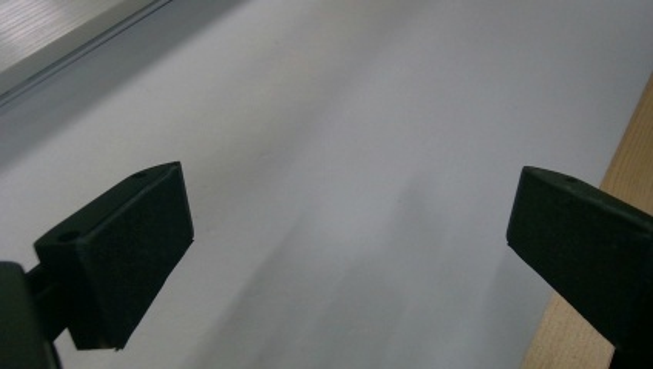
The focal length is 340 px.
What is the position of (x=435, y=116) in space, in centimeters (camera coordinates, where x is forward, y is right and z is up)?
(17.1, 5.5, 3.5)

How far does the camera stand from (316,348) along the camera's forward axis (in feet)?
0.384

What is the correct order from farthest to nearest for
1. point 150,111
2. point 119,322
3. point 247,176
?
point 150,111 → point 247,176 → point 119,322

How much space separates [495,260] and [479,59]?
12.2cm

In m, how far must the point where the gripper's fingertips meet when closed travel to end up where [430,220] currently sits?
0.047

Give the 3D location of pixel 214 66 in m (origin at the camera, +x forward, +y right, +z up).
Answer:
(0.191, -0.064, 0.068)

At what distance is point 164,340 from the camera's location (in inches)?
4.69

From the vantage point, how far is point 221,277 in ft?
0.428

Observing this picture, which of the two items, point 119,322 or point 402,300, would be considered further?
point 402,300

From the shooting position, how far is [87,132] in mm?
168

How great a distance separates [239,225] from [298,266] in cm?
3.1

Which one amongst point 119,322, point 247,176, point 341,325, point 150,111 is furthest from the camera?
point 150,111

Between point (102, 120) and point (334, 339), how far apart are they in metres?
0.158

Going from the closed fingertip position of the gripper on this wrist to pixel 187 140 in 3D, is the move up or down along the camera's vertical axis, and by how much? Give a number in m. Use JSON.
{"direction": "up", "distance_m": 0.024}

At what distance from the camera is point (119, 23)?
203mm

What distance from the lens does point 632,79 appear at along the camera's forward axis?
0.183 metres

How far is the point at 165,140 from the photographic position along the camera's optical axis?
165 mm

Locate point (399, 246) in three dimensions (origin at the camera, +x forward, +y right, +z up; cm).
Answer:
(13.6, 3.0, -2.5)

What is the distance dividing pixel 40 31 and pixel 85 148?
3.28 inches

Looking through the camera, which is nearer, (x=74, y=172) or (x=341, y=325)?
(x=341, y=325)

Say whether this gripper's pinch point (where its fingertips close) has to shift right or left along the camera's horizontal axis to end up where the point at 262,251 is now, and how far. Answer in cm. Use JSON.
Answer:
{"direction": "left", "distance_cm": 3.6}

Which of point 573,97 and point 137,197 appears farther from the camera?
point 573,97

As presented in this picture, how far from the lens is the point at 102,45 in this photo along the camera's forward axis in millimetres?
201

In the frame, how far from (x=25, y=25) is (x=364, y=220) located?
0.221 m

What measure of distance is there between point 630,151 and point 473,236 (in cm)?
9.5

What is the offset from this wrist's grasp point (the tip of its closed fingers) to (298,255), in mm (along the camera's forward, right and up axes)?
(23, -21, -27)

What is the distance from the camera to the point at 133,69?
0.191 m
